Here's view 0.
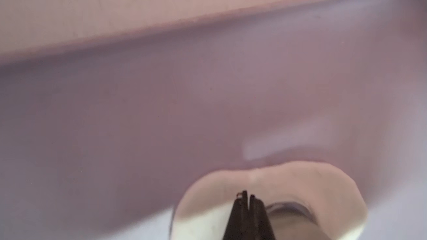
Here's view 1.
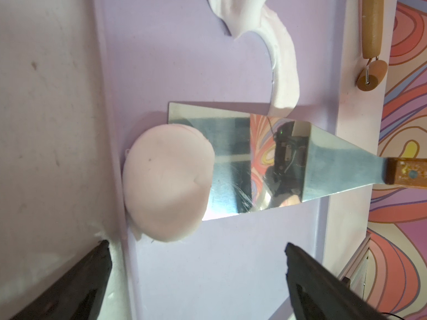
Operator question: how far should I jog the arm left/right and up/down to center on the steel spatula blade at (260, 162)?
Translate 5.0 centimetres right and 1.8 centimetres up.
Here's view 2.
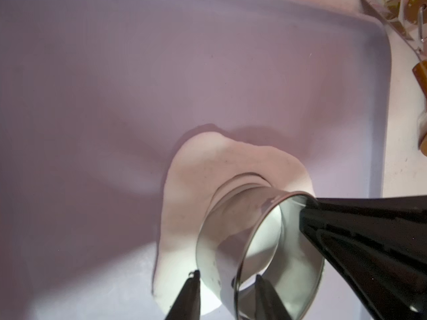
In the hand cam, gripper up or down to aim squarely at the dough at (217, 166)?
The gripper should go up.
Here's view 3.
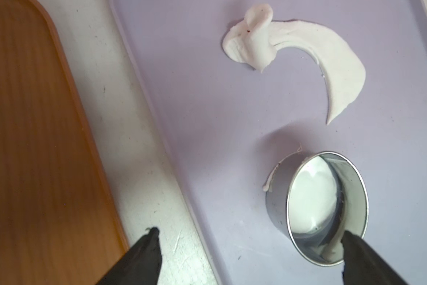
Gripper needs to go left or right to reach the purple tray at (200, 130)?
It's left for the purple tray at (200, 130).
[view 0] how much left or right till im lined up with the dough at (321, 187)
Looks like 4.6 centimetres right.
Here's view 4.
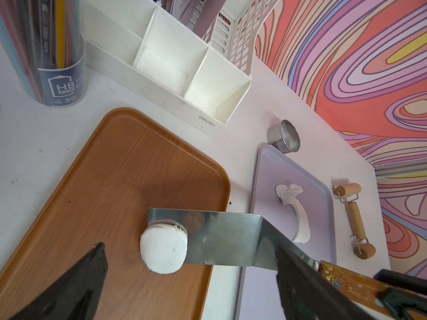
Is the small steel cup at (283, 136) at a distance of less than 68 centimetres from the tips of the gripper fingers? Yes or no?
Yes.
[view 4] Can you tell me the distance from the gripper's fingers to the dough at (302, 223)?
Roughly 39.6 centimetres.
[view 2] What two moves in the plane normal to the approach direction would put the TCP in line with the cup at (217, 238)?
0.4 centimetres left and 0.5 centimetres up in the end effector's frame.
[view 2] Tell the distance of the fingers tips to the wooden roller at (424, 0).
I'd put it at 28.7 centimetres.
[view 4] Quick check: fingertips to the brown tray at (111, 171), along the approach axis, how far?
It's 13.8 centimetres.
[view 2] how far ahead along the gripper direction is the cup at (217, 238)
2.4 centimetres or so.
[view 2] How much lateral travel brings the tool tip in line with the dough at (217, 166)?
Approximately 0.5 centimetres left.
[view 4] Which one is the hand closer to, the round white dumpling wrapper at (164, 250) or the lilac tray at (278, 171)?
The round white dumpling wrapper is closer.
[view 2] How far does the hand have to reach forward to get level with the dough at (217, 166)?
5.0 centimetres from the fingertips.
